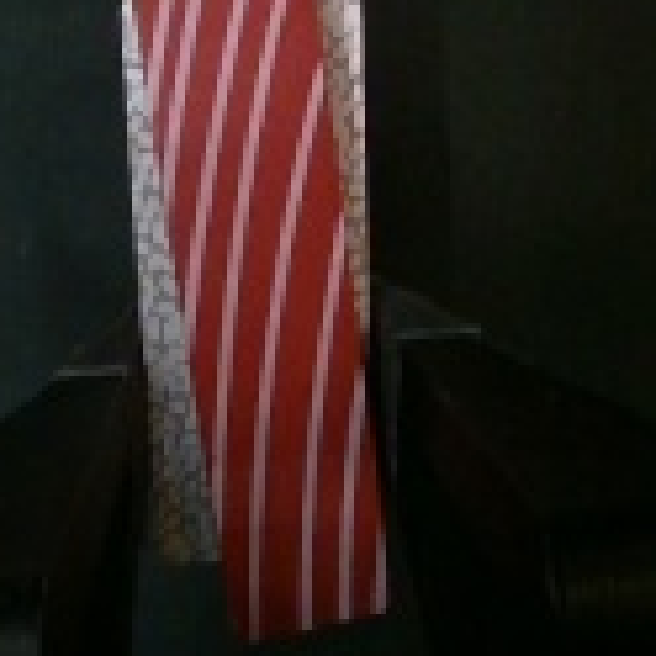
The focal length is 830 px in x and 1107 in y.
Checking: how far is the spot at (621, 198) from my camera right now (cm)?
17.0 centimeters.

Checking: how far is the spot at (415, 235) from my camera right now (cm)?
16.9 centimeters.

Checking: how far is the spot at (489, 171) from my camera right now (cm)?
16.8 centimeters.

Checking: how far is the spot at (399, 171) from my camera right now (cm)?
16.6 centimeters.

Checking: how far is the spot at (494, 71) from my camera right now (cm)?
16.5 centimeters.

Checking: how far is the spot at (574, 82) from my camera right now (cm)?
16.6 centimeters.

